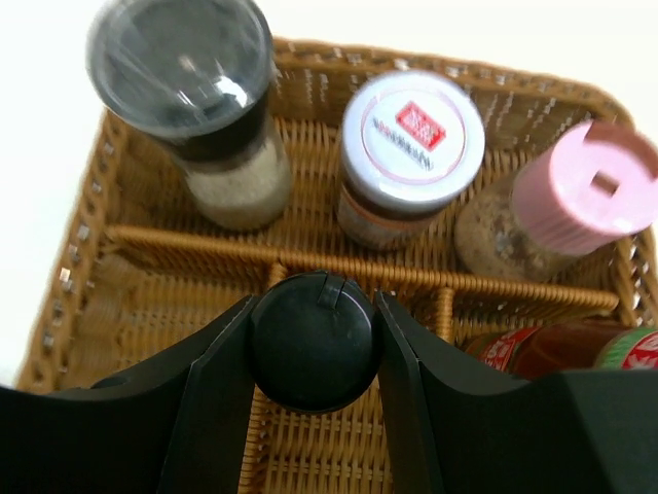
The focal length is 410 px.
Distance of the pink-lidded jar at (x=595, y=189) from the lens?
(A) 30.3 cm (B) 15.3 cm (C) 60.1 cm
(B)
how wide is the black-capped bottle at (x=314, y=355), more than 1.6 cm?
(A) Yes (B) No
(A)
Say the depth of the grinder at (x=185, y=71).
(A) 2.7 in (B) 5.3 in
(B)
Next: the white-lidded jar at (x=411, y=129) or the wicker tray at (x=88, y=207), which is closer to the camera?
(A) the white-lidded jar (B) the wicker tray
(A)
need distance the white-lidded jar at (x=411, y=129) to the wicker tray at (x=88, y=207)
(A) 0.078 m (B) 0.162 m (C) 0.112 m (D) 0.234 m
(B)
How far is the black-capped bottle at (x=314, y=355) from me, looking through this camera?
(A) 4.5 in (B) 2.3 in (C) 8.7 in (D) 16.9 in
(A)
